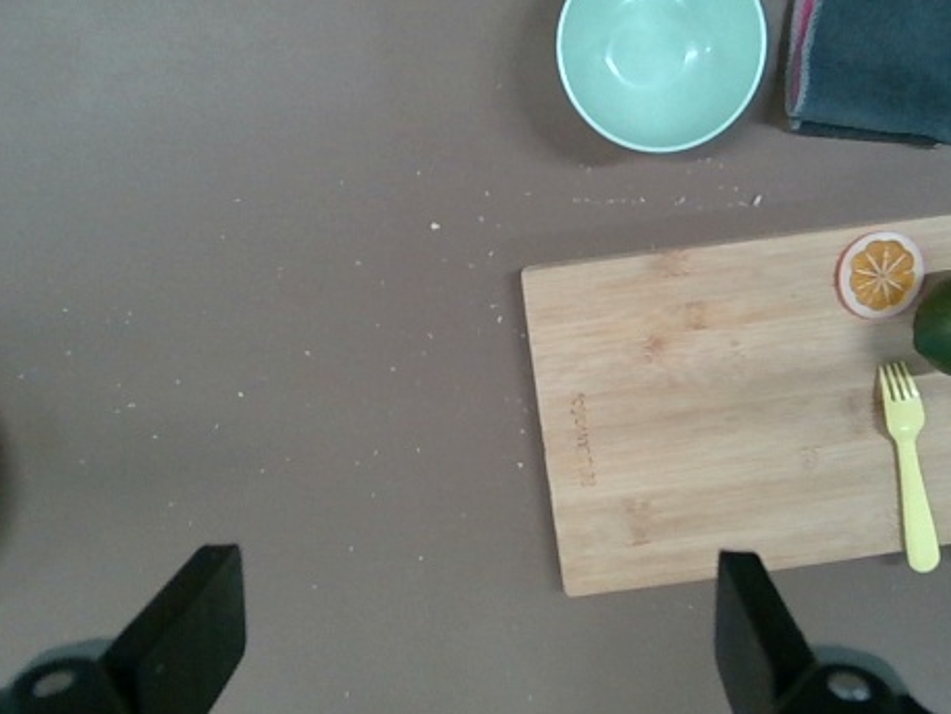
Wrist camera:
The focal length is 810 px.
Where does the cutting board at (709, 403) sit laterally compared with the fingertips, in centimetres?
12.7cm right
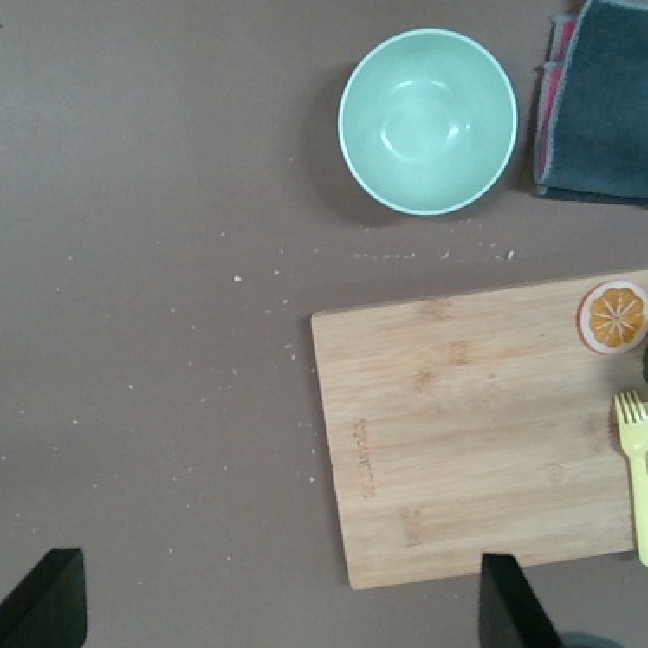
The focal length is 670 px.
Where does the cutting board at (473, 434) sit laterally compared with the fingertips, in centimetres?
12.6cm right
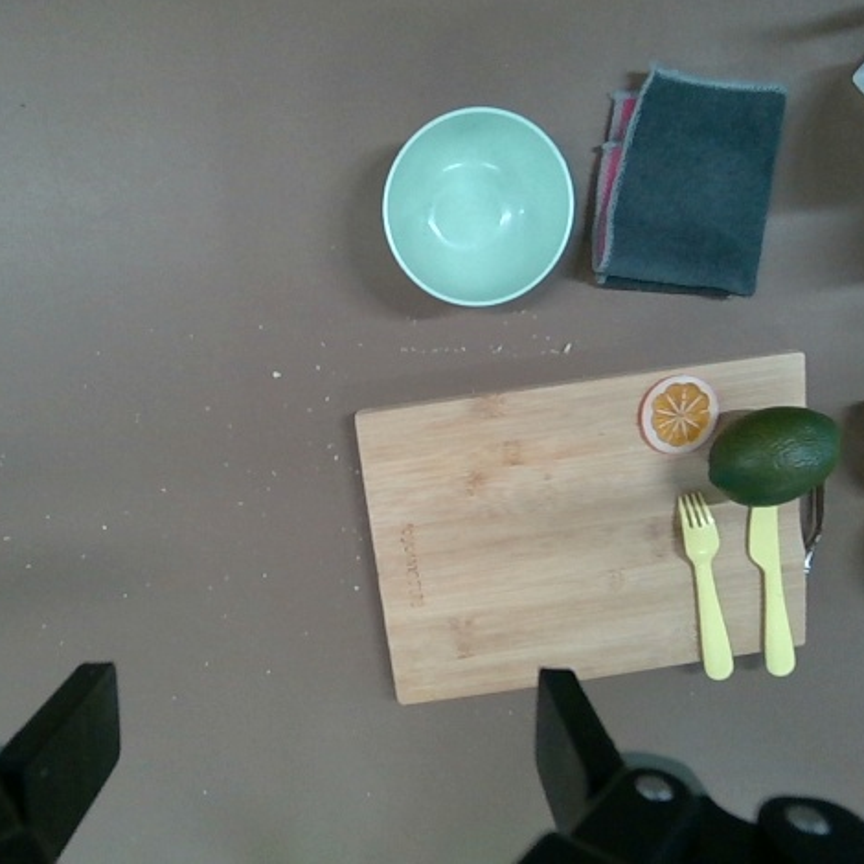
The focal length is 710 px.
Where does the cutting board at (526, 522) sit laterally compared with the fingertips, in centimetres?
12.2cm right
